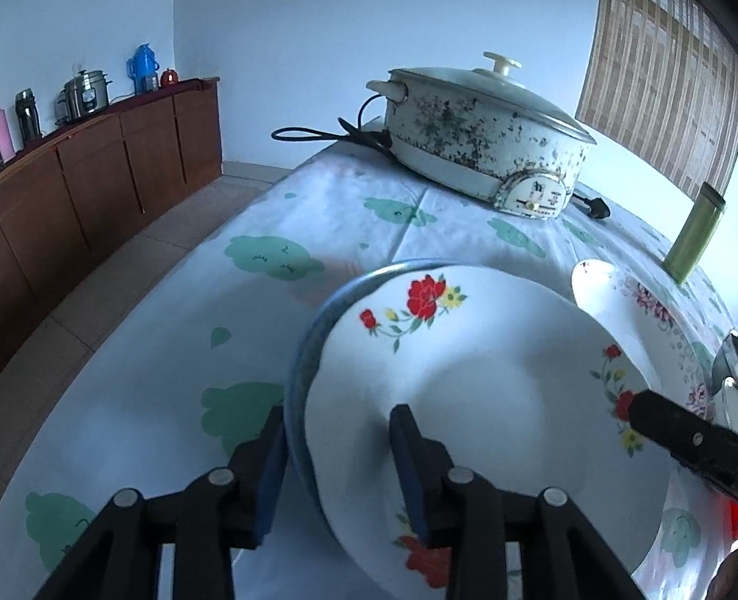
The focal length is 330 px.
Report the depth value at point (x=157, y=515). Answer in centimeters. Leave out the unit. 5.4
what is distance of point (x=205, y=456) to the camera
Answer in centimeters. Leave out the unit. 11.5
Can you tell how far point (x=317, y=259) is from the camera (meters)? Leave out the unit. 0.221
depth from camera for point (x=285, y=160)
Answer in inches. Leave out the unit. 78.5
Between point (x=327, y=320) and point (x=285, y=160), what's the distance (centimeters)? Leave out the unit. 214.9
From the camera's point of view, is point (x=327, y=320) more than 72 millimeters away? Yes.
